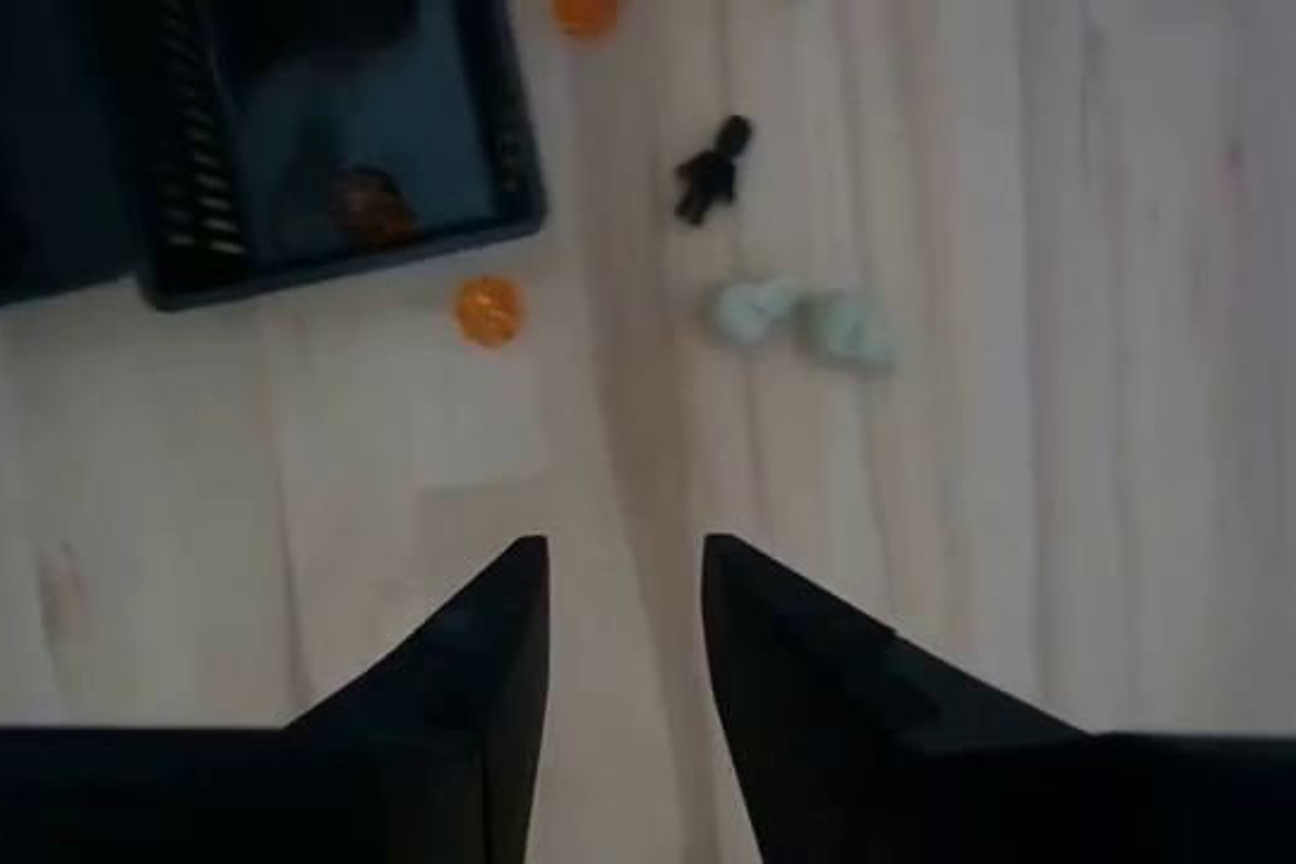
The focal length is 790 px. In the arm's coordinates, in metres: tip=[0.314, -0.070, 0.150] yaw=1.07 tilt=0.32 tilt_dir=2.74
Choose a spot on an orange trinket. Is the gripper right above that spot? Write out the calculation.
Orange trinket: pixel (366, 202)
Spot straight below the gripper: (592, 472)
Gap right in the picture: about -0.073 m
Gap up in the picture: about 0.088 m
Picture right, in the arm's axes = (cos(yaw), sin(yaw)) = (cos(1.07), sin(1.07)) = (0.480, 0.877)
Picture up, in the arm's axes = (-sin(yaw), cos(yaw)) = (-0.877, 0.480)
Move = gap right * picture right + gap up * picture up = -0.073 * (0.480, 0.877) + 0.088 * (-0.877, 0.480) = (-0.112, -0.022) m
Target = tip + move = (0.314, -0.070) + (-0.112, -0.022) = (0.202, -0.092) m
Length of the move = sqrt((-0.112)^2 + (-0.022)^2) = 0.114 m
Lined up (within 0.02 m)? 0.114 >= 0.02, so no
